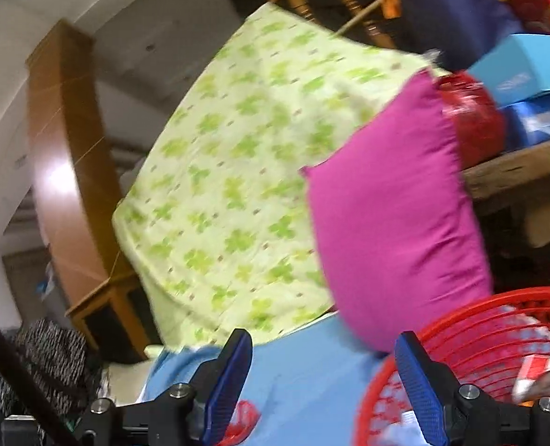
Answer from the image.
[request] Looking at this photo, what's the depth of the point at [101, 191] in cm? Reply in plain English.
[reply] Somewhere near 131 cm.
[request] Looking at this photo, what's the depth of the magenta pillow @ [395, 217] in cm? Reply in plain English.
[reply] Somewhere near 30 cm.
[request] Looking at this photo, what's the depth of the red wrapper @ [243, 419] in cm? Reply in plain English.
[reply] Somewhere near 41 cm.
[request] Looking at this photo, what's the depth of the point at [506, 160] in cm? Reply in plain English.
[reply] Somewhere near 28 cm.
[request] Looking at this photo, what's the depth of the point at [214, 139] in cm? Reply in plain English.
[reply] Somewhere near 122 cm.
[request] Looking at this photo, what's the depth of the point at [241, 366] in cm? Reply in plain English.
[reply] Somewhere near 10 cm.
